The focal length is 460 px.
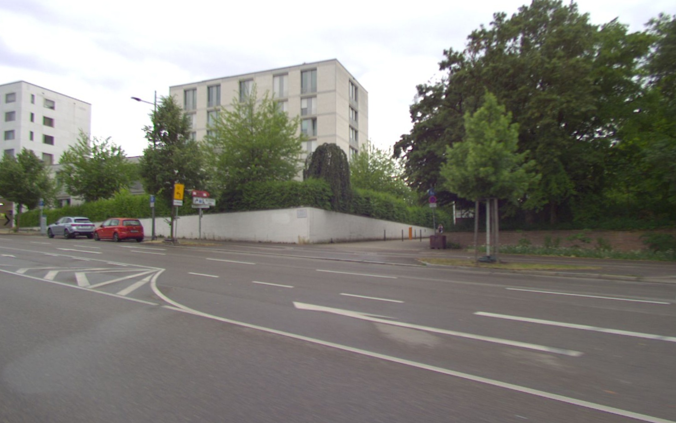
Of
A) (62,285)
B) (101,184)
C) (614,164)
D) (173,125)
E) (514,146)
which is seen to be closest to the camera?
(62,285)

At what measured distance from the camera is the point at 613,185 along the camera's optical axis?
25374 millimetres

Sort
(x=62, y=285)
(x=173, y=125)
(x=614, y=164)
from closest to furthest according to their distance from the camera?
(x=62, y=285) → (x=614, y=164) → (x=173, y=125)

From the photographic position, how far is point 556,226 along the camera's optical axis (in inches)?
983

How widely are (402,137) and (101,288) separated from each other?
72.6 feet

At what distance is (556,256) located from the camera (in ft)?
68.1

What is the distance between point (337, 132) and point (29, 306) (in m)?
66.1

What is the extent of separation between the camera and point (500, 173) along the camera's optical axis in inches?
609

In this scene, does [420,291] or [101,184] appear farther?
[101,184]

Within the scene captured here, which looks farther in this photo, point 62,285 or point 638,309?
point 62,285

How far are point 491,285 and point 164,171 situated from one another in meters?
21.9

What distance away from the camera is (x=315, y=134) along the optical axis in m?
73.9

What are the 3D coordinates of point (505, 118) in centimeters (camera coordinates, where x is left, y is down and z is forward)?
(-570, -307, 1591)

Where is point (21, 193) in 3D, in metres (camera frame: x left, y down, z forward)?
(29.17, -1.55, 41.83)

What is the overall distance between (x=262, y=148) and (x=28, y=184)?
978 inches

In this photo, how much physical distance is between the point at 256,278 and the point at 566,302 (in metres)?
7.87

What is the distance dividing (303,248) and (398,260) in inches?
362

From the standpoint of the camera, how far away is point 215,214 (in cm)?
3462

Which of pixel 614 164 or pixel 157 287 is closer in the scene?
pixel 157 287

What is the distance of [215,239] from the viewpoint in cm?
3403

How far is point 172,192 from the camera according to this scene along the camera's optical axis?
1039 inches

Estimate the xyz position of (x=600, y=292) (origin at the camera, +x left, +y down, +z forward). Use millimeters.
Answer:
(-5831, 1764, 10350)

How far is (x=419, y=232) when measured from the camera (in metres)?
53.9
